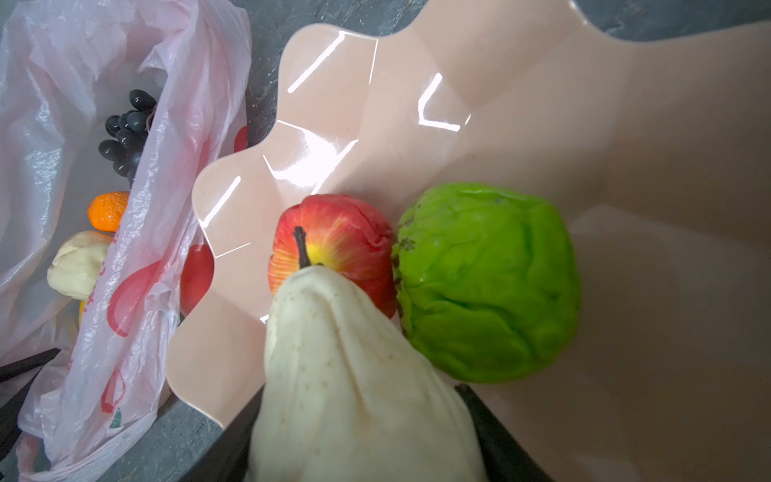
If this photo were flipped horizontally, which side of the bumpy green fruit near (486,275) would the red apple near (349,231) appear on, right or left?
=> right
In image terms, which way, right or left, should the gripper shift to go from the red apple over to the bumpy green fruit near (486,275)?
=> right
